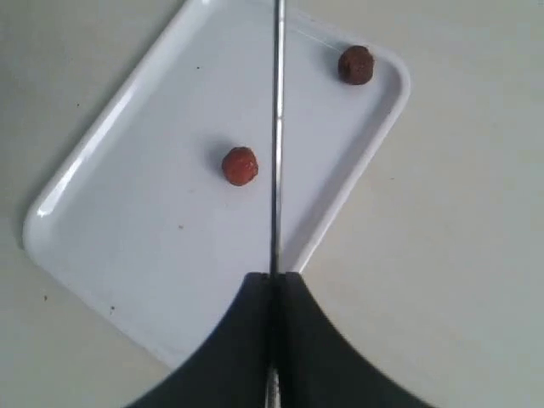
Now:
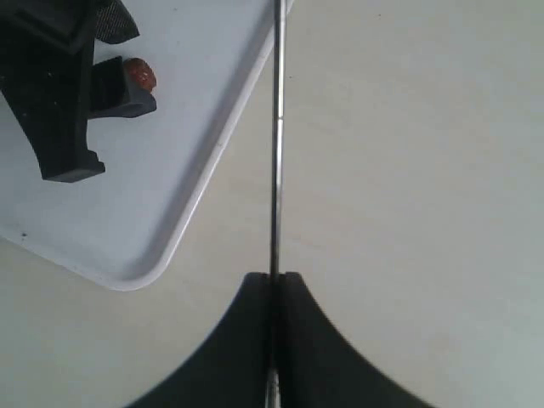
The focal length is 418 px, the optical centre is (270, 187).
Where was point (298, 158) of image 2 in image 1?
[398, 264]
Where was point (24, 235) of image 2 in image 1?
[112, 308]
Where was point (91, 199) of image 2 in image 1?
[181, 279]
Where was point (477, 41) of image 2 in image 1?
out of view
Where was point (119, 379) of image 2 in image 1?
out of view
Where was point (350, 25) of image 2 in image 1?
[462, 130]
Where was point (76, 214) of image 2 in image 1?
[164, 293]
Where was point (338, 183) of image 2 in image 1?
[442, 297]
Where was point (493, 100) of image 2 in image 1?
out of view
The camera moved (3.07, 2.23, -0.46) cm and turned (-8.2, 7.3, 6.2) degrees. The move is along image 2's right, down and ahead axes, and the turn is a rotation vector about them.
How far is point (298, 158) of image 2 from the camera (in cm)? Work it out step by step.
Match in image 1: (398, 264)
Lens distortion: small
Without the rotation = (398, 264) rotated by (8.2, -7.3, -6.2) degrees = (344, 191)
Shift in x = 344 - 298 = 46 px
Pixels from centre = 344 - 270 = 74 px
Depth = (focal length · move right - pixels from centre · move ahead) / shift = (418 · 3.07 - 74 · (-0.46)) / 46 = (1283.26 - (-34.04)) / 46 = 1317.3 / 46 = 28.6 cm
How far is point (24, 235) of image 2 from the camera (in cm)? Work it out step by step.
Match in image 1: (112, 308)
Lens distortion: small
Without the rotation = (112, 308) rotated by (8.2, -7.3, -6.2) degrees = (66, 270)
Shift in x = 66 - 24 = 42 px
Pixels from centre = 66 - 270 = -204 px
Depth = (focal length · move right - pixels from centre · move ahead) / shift = (418 · 3.07 - (-204) · (-0.46)) / 42 = (1283.26 - 93.84) / 42 = 1189.42 / 42 = 28.3 cm
